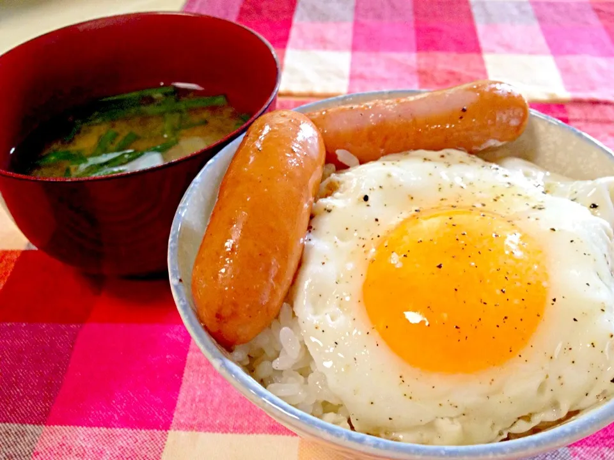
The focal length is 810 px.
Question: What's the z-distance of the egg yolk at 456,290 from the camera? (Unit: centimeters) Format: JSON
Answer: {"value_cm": 20}

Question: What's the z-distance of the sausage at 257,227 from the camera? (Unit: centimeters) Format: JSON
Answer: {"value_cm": 20}

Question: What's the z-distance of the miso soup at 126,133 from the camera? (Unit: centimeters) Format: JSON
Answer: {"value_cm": 28}

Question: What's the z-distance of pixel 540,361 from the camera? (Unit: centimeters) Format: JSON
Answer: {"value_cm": 19}

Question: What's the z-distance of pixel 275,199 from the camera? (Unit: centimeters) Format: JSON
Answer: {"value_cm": 21}

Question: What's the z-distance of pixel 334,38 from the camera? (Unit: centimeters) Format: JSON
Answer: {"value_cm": 39}

